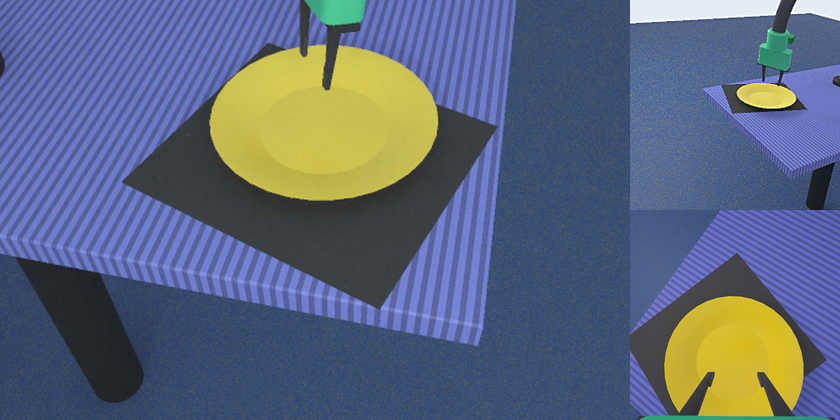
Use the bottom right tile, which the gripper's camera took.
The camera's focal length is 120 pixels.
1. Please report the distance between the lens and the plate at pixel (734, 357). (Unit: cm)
19.2 centimeters
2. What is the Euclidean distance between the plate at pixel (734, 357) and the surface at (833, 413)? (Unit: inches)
6.7 inches
